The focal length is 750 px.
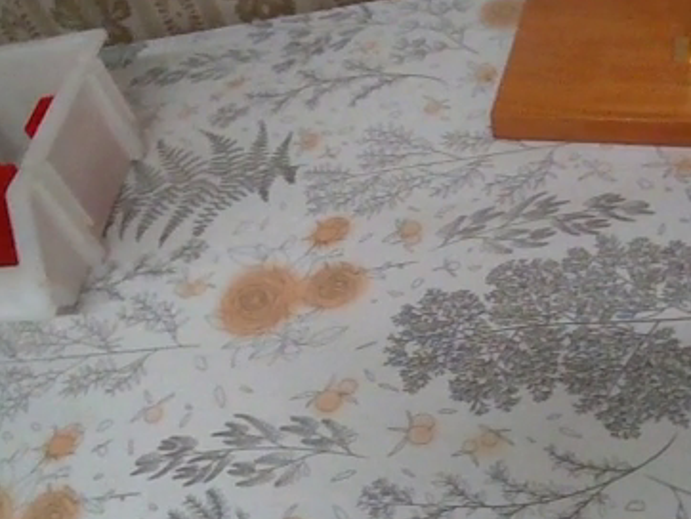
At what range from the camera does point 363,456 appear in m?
0.32

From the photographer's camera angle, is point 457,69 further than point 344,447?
Yes

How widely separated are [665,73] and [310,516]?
0.971ft

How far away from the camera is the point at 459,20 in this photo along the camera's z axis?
511mm

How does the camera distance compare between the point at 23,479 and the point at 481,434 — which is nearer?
the point at 481,434

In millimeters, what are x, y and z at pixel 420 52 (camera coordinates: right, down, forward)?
(51, -138, 499)

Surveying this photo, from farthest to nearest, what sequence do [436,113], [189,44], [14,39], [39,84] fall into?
[14,39] > [189,44] > [39,84] > [436,113]

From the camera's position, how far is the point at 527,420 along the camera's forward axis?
12.33 inches

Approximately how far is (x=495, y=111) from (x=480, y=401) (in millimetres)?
174

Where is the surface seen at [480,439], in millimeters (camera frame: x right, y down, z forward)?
(57, 77, 313)

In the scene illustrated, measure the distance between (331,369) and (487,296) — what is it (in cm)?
8.3

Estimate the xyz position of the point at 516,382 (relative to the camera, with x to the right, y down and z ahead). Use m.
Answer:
(0.076, 0.055, 0.326)

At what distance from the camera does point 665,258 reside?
1.133ft

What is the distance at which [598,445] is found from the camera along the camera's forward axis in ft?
0.98

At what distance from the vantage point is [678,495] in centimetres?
27.7

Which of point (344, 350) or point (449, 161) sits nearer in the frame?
point (344, 350)

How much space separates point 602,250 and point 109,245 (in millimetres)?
285

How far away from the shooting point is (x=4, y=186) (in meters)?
0.45

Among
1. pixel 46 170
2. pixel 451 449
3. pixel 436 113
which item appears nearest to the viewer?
pixel 451 449

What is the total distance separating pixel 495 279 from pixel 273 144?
18.4 centimetres

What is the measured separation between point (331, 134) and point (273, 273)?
11.0 centimetres

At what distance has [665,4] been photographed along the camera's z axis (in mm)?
435

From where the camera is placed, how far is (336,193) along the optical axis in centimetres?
43.3
